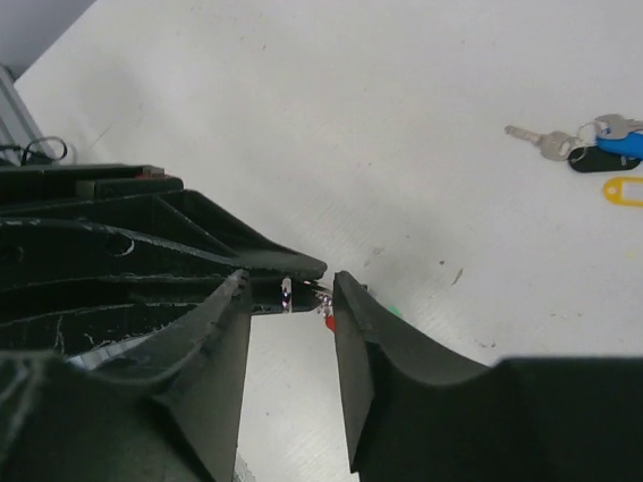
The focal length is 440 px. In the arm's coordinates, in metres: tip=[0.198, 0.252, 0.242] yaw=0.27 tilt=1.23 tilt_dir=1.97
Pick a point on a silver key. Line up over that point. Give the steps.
Silver key: at (533, 140)
Where the gripper would land: (321, 295)
Gap right in the picture ≈ 0.125 m
Gap up in the picture ≈ 0.152 m
Picture right, in the arm's axes = (cos(yaw), sin(yaw)) = (cos(0.27), sin(0.27)) = (0.964, 0.267)
Picture up, in the arm's axes = (-sin(yaw), cos(yaw)) = (-0.267, 0.964)
Move = gap right × picture right + gap up × picture up = 0.125 × (0.964, 0.267) + 0.152 × (-0.267, 0.964) = (0.080, 0.180) m
Target = tip + move = (0.198, 0.252) + (0.080, 0.180) = (0.278, 0.432) m
Distance to move = √(0.080² + 0.180²) = 0.197 m
Lined up to begin with (within 0.02 m)? 0.197 ≥ 0.02, so no
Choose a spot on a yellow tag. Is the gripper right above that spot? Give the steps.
Yellow tag: at (629, 191)
Where the gripper would land: (321, 295)
Gap right in the picture ≈ 0.182 m
Gap up in the picture ≈ 0.099 m
Picture right, in the arm's axes = (cos(yaw), sin(yaw)) = (cos(0.27), sin(0.27)) = (0.964, 0.267)
Picture up, in the arm's axes = (-sin(yaw), cos(yaw)) = (-0.267, 0.964)
Move = gap right × picture right + gap up × picture up = 0.182 × (0.964, 0.267) + 0.099 × (-0.267, 0.964) = (0.149, 0.144) m
Target = tip + move = (0.198, 0.252) + (0.149, 0.144) = (0.347, 0.396) m
Distance to move = √(0.149² + 0.144²) = 0.207 m
Lined up (within 0.02 m)? 0.207 ≥ 0.02, so no
